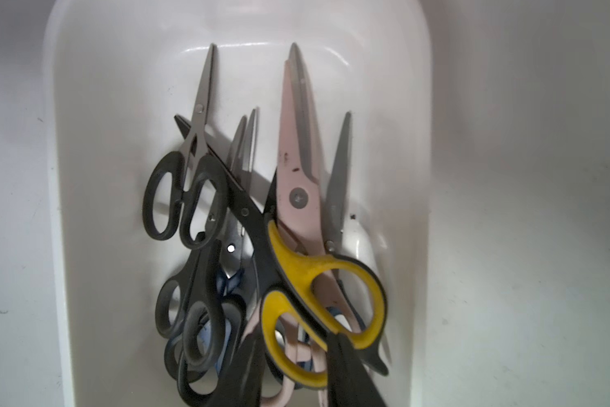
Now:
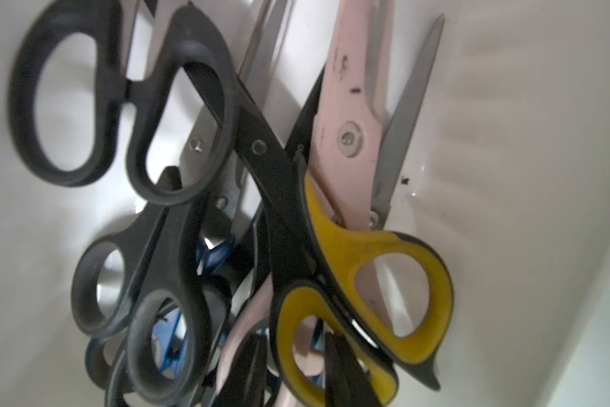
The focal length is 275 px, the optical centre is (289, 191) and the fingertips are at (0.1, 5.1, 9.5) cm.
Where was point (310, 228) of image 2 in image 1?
[271, 253]
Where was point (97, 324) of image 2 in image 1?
[168, 329]
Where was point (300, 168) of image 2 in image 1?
[265, 220]
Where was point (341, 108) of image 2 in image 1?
[289, 181]
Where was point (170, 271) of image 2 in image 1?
[201, 290]
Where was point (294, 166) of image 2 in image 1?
[260, 220]
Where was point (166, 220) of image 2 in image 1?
[199, 261]
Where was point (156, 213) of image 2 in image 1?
[194, 258]
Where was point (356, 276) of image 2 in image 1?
[311, 284]
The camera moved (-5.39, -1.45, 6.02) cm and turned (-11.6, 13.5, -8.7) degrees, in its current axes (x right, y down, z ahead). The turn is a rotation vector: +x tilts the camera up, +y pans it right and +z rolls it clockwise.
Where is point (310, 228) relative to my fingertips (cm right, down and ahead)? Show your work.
Match in image 1: (271, 253)
Lens distortion: small
Without the rotation = (271, 253) rotated by (11.6, -13.5, 8.7) degrees = (200, 189)
Parallax in x = 200 − 310 = -110 px
Pixels from centre = 200 − 289 = -89 px
Depth = (focal length × move right − pixels from centre × move ahead) / parallax = (275 × (-5.39) − (-89) × 6.02) / (-110) = (-1482.25 − (-535.78)) / (-110) = -946.47 / (-110) = 8.6 cm
Right of the camera = (x − centre x) × depth / focal length = (310 − 289) × 8.6 / 275 = 0.7 cm
Down from the camera = (y − centre y) × depth / focal length = (228 − 191) × 8.6 / 275 = 1.2 cm
Offset = (right, down, depth) − fingertips = (0.7, 1.2, 8.6) − (0.1, 5.1, 9.5) = (0.6, -3.9, -0.9) cm
If I closed now, would that point be between the fingertips? no
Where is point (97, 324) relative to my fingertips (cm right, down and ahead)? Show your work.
Match in image 1: (168, 329)
Lens distortion: small
Without the rotation = (168, 329) rotated by (11.6, -13.5, 8.7) degrees = (76, 254)
Parallax in y = 254 − 324 = -70 px
Pixels from centre = 254 − 191 = 63 px
Depth = (focal length × move down − pixels from centre × move ahead) / parallax = (275 × (-1.45) − 63 × 6.02) / (-70) = (-398.75 − 379.26) / (-70) = -778.01 / (-70) = 11.1 cm
Right of the camera ≈ -7.8 cm
Down from the camera ≈ 5.0 cm
Offset = (right, down, depth) − fingertips = (-7.8, 5.0, 11.1) − (0.1, 5.1, 9.5) = (-7.9, -0.1, 1.6) cm
If I closed now, would that point be between the fingertips? no
